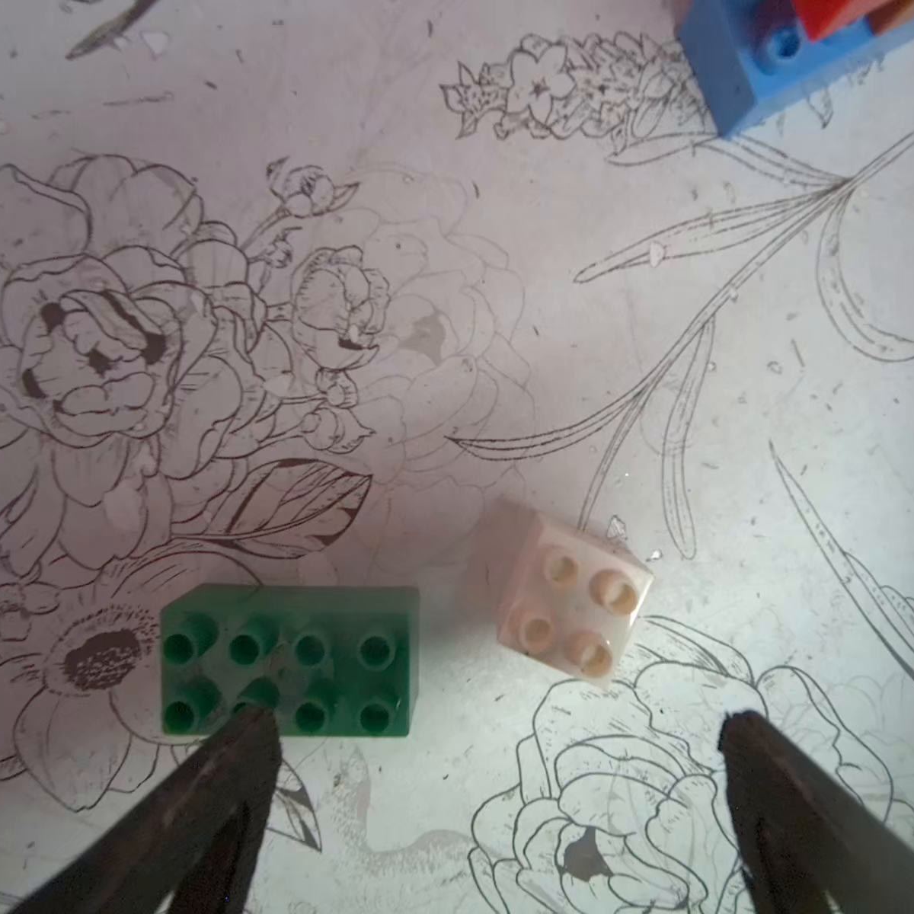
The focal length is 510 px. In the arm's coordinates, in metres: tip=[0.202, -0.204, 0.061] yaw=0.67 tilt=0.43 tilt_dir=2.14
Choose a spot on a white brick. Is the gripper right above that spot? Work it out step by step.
White brick: pixel (571, 602)
Going straight down, the gripper lands at: (498, 650)
Gap right in the picture ≈ 0.019 m
Gap up in the picture ≈ 0.012 m
Picture right, in the arm's axes = (cos(yaw), sin(yaw)) = (cos(0.67), sin(0.67)) = (0.784, 0.621)
Picture up, in the arm's axes = (-sin(yaw), cos(yaw)) = (-0.621, 0.784)
Move = gap right * picture right + gap up * picture up = 0.019 * (0.784, 0.621) + 0.012 * (-0.621, 0.784) = (0.007, 0.021) m
New position = tip + move = (0.202, -0.204) + (0.007, 0.021) = (0.209, -0.183) m
Length of the move = sqrt(0.007^2 + 0.021^2) = 0.022 m
Lined up (within 0.02 m)? 0.022 >= 0.02, so no
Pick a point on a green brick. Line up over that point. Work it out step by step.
Green brick: pixel (286, 661)
Going straight down, the gripper lands at: (498, 650)
Gap right in the picture ≈ -0.054 m
Gap up in the picture ≈ -0.002 m
Picture right, in the arm's axes = (cos(yaw), sin(yaw)) = (cos(0.67), sin(0.67)) = (0.784, 0.621)
Picture up, in the arm's axes = (-sin(yaw), cos(yaw)) = (-0.621, 0.784)
Move = gap right * picture right + gap up * picture up = -0.054 * (0.784, 0.621) + (-0.002) * (-0.621, 0.784) = (-0.041, -0.035) m
New position = tip + move = (0.202, -0.204) + (-0.041, -0.035) = (0.161, -0.239) m
Length of the move = sqrt((-0.041)^2 + (-0.035)^2) = 0.054 m
Already lined up (within 0.02 m)? 0.054 >= 0.02, so no
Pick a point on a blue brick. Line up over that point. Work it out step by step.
Blue brick: pixel (747, 71)
Going straight down, the gripper lands at: (498, 650)
Gap right in the picture ≈ 0.062 m
Gap up in the picture ≈ 0.137 m
Picture right, in the arm's axes = (cos(yaw), sin(yaw)) = (cos(0.67), sin(0.67)) = (0.784, 0.621)
Picture up, in the arm's axes = (-sin(yaw), cos(yaw)) = (-0.621, 0.784)
Move = gap right * picture right + gap up * picture up = 0.062 * (0.784, 0.621) + 0.137 * (-0.621, 0.784) = (-0.036, 0.146) m
New position = tip + move = (0.202, -0.204) + (-0.036, 0.146) = (0.166, -0.058) m
Length of the move = sqrt((-0.036)^2 + 0.146^2) = 0.150 m
Already lined up (within 0.02 m)? 0.150 >= 0.02, so no
